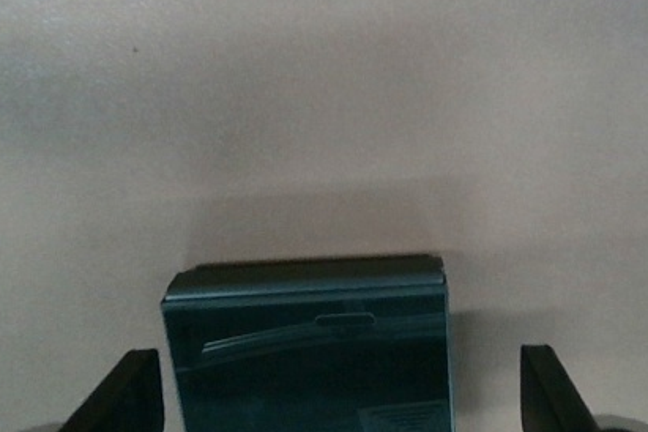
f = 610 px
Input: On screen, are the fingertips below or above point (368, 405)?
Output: above
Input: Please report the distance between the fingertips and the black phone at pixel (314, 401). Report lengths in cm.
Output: 1.4
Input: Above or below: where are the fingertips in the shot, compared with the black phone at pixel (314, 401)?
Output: above
